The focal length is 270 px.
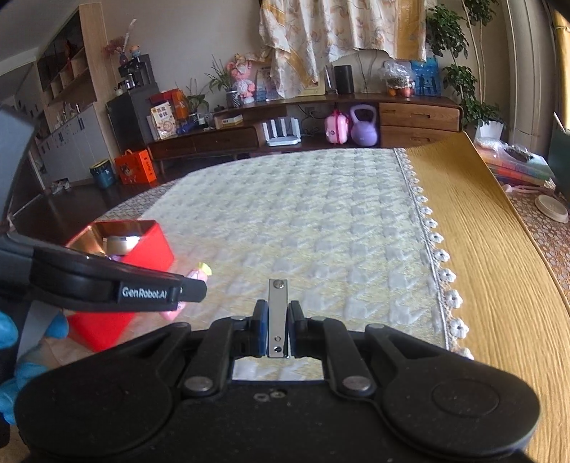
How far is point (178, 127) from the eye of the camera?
221.4 cm

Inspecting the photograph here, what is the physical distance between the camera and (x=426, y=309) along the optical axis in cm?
22.4

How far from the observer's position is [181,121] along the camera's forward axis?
2.195 meters

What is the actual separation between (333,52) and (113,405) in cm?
187.3

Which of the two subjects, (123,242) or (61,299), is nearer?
(61,299)

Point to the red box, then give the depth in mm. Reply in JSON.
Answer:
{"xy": [151, 246], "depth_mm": 310}

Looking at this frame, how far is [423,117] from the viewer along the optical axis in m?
1.314

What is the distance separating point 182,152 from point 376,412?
234.6 cm

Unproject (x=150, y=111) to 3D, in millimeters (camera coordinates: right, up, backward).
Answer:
(-1247, 1140, -2111)

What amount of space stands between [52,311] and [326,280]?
24.9 cm

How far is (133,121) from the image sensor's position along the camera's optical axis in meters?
2.072

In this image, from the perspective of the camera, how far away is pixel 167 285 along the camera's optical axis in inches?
5.19

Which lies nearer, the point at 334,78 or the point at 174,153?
the point at 334,78

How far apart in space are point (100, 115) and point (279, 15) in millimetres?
2140

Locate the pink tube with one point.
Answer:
(201, 273)

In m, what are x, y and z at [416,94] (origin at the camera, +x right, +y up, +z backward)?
(0.867, 0.909, -1.450)

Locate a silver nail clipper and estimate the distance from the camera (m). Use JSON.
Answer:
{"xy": [277, 300], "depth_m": 0.124}

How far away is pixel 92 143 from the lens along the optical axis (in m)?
2.461

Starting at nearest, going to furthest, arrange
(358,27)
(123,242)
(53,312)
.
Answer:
(53,312) < (123,242) < (358,27)

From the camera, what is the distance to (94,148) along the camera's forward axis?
2503mm
